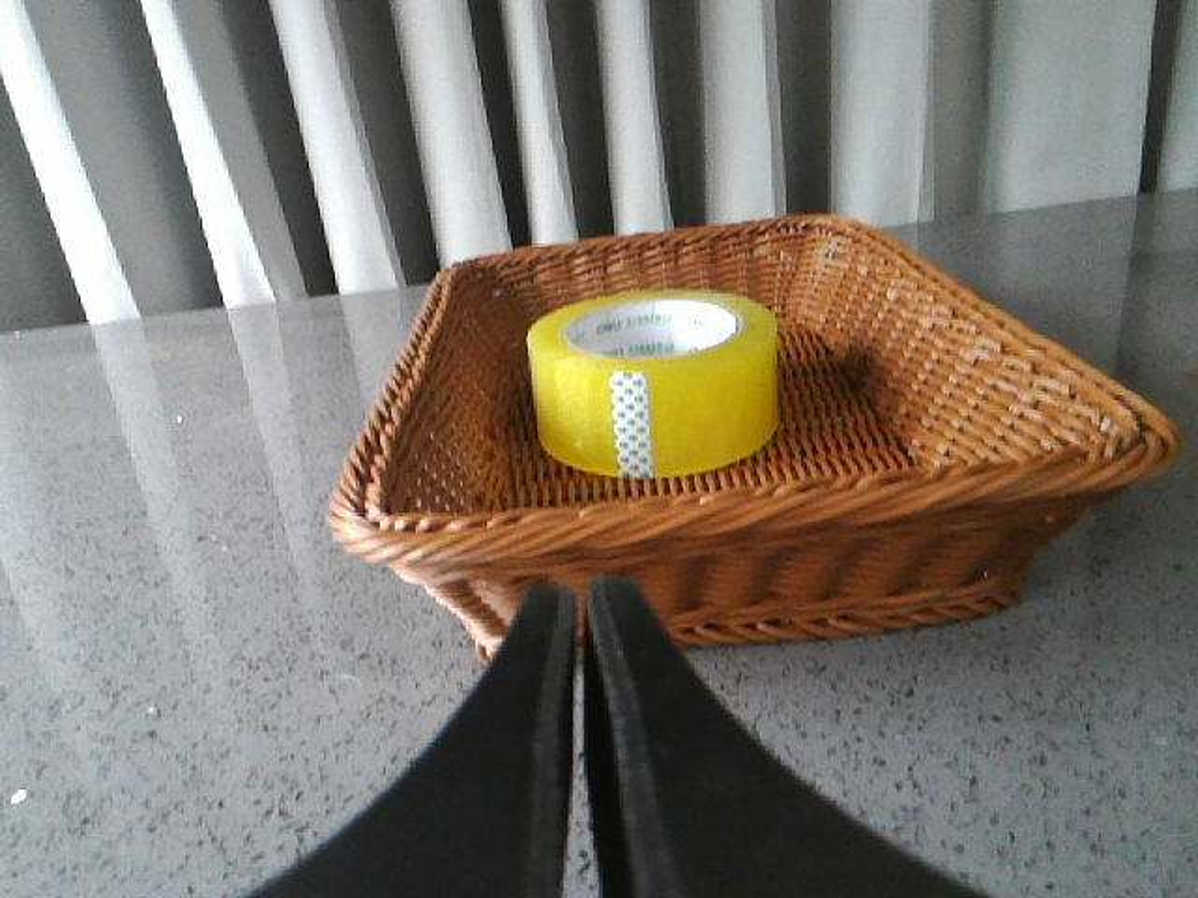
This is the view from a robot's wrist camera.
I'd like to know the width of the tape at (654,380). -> about 10.8 centimeters
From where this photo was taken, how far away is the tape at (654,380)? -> about 36.6 centimeters
